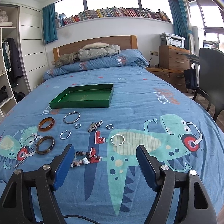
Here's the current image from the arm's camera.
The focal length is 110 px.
Taking the surface at column 119, row 137 as the closer one, how much farther is the printer @ column 172, row 41?
About 103 centimetres.
In this image, is the surface at column 122, row 41 over 100 centimetres away from the camera? Return a boolean.
True
What depth would a depth sensor at the camera report for the empty green tray @ column 78, row 104?
About 44 centimetres.
